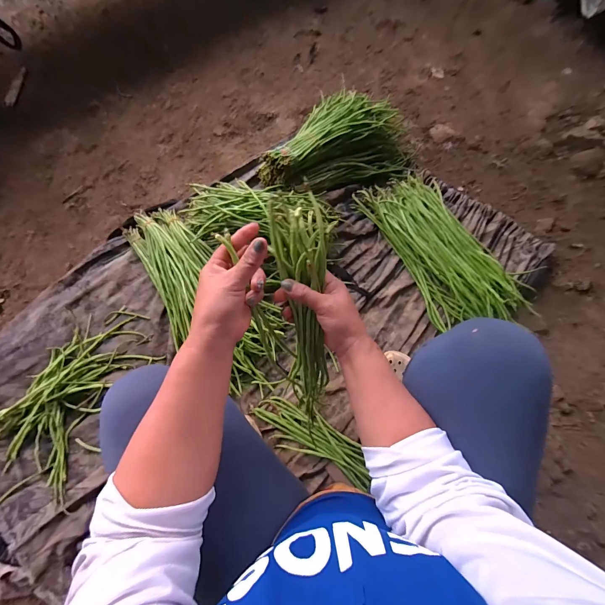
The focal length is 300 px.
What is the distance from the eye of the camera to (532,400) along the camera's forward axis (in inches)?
12.40

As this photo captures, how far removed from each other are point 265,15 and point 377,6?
0.430 meters

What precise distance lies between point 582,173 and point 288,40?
1.109 metres

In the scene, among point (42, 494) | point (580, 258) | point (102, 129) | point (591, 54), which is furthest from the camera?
point (591, 54)

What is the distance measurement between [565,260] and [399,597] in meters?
1.013

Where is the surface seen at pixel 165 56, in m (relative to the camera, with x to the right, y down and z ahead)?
(-0.499, -0.893, 1.096)

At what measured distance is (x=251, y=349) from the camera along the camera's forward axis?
756 millimetres

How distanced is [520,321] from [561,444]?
31.1 cm

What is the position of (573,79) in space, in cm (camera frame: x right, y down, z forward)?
(94.0, -77.5, 104.6)

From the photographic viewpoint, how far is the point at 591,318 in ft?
2.612

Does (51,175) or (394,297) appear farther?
(51,175)

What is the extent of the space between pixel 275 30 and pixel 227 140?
1.765ft

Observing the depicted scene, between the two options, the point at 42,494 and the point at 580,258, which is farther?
the point at 580,258

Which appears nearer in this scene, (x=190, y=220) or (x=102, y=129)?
(x=190, y=220)

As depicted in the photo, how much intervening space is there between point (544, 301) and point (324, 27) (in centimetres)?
121.5

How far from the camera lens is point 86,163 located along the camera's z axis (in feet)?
3.084

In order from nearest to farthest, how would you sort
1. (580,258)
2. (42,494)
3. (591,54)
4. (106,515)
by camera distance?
(106,515), (42,494), (580,258), (591,54)

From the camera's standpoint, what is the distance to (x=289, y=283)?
0.390 m

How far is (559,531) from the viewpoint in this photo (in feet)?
2.162

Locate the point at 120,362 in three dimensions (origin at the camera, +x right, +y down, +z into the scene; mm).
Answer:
(-451, 148, 747)

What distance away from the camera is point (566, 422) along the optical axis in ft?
2.459

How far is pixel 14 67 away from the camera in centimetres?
106.9

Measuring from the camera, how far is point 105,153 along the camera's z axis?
951mm
